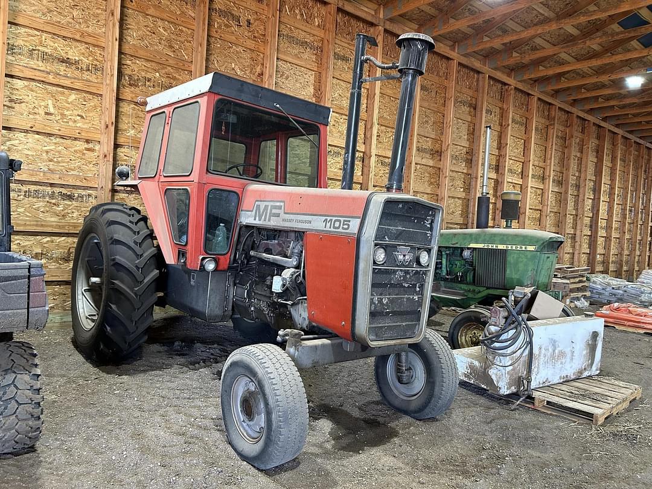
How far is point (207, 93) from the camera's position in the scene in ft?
11.1

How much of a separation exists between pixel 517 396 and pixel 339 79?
5.40 meters

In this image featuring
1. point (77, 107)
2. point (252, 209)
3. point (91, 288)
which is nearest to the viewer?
point (252, 209)

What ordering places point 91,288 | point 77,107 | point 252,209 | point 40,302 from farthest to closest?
1. point 77,107
2. point 91,288
3. point 252,209
4. point 40,302

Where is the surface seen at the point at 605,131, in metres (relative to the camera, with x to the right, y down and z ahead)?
(7.70, -3.10, 12.95)

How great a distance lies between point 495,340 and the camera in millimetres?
3678

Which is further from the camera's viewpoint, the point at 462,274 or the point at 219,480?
the point at 462,274

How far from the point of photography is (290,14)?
6.68 metres

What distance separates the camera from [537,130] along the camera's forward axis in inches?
433

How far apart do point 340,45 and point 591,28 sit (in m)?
5.01

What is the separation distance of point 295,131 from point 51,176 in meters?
2.90

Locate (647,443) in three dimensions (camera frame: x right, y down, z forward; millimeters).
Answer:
(2122, 1313, 3105)

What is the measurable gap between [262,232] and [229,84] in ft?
3.63

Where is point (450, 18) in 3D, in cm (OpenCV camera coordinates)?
(213, -388, 808)

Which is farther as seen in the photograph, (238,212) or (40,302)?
(238,212)

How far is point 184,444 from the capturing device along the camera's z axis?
263 cm

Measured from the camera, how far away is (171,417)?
9.70 feet

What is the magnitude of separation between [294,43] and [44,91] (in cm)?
336

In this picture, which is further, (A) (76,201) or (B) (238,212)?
(A) (76,201)

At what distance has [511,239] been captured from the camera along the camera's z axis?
591cm

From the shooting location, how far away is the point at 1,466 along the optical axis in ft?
7.39

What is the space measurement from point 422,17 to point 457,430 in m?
7.17

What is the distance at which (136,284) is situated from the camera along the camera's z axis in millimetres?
3613
